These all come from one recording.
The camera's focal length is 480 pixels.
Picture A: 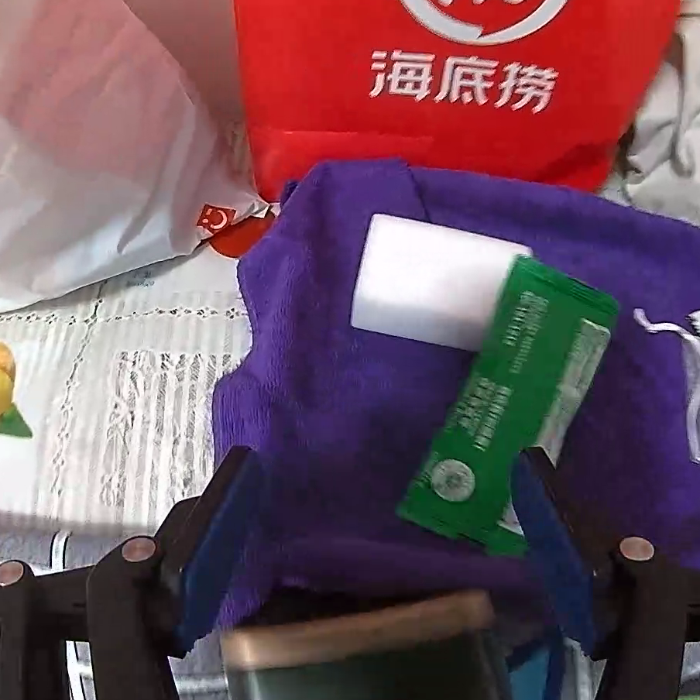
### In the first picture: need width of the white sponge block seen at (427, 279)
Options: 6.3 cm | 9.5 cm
6.3 cm

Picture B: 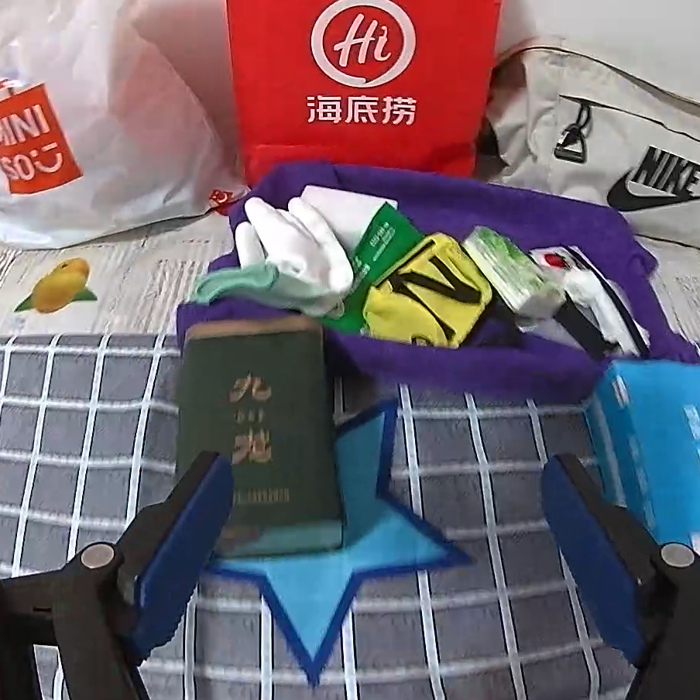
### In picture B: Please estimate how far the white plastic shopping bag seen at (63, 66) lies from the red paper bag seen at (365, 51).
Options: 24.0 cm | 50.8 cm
24.0 cm

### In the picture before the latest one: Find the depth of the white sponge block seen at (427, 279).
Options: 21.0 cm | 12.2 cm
21.0 cm

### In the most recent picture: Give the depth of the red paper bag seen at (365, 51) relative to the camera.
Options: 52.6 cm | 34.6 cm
34.6 cm

